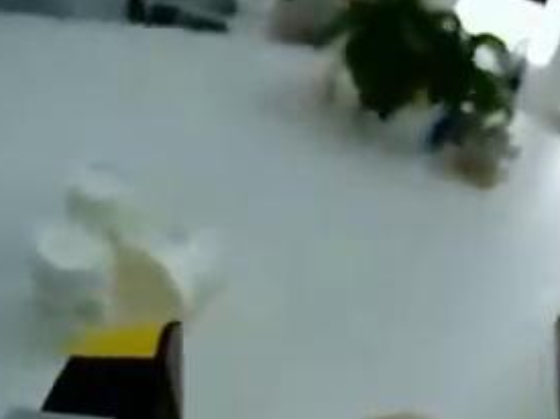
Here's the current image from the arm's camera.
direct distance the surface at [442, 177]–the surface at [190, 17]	73.4 inches
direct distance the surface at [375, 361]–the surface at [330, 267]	4.8 inches
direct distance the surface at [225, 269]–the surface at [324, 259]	4.4 inches
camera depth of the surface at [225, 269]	15.8 inches
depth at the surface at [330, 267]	17.6 inches
